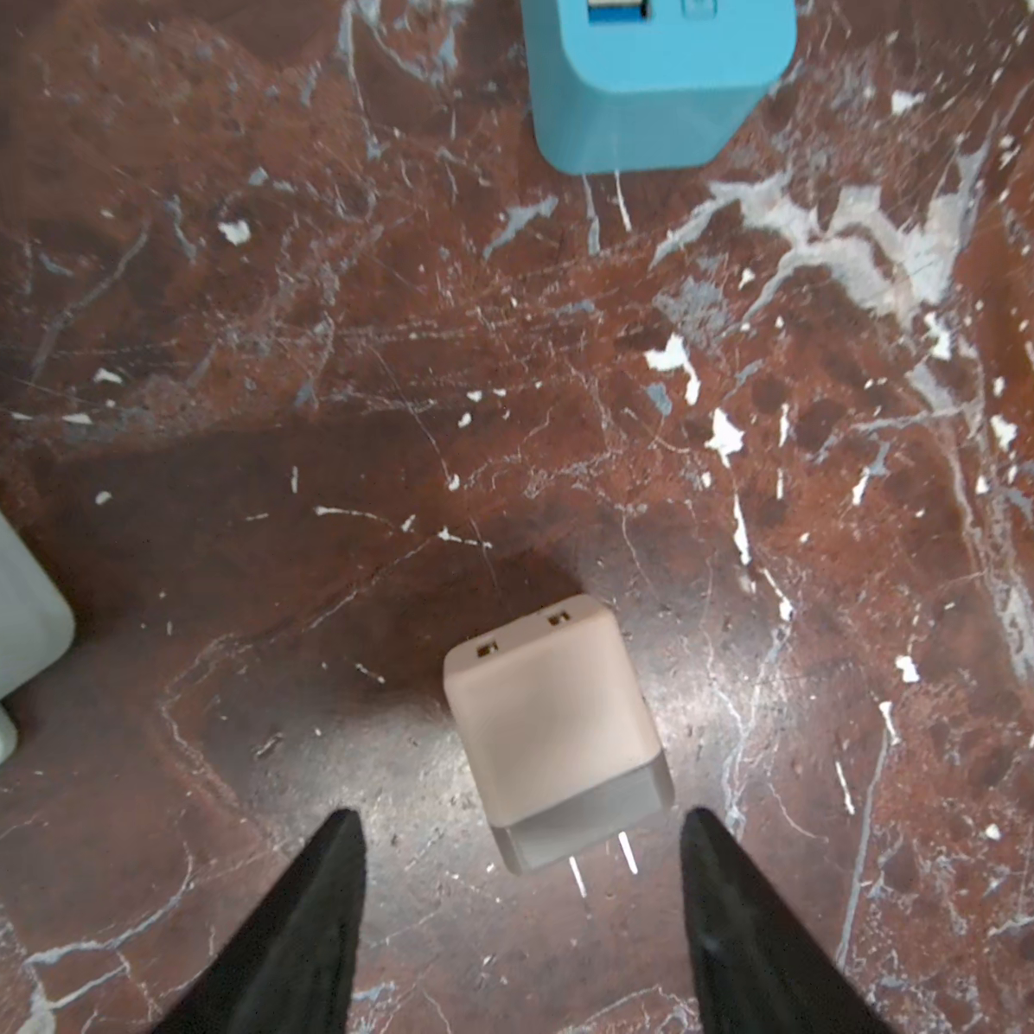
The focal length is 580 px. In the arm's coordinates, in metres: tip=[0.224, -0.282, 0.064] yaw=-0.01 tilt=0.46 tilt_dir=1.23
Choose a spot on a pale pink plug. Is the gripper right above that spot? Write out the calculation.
Pale pink plug: pixel (554, 728)
Going straight down, the gripper lands at: (500, 759)
Error right in the picture ≈ 0.012 m
Error up in the picture ≈ 0.006 m
Picture right, in the arm's axes = (cos(yaw), sin(yaw)) = (cos(-0.01), sin(-0.01)) = (1.000, -0.010)
Picture up, in the arm's axes = (-sin(yaw), cos(yaw)) = (0.010, 1.000)
Move = error right × picture right + error up × picture up = 0.012 × (1.000, -0.010) + 0.006 × (0.010, 1.000) = (0.012, 0.006) m
Target = tip + move = (0.224, -0.282) + (0.012, 0.006) = (0.236, -0.276) m
Distance to move = √(0.012² + 0.006²) = 0.013 m
Lined up (within 0.02 m)? 0.013 < 0.02, so yes
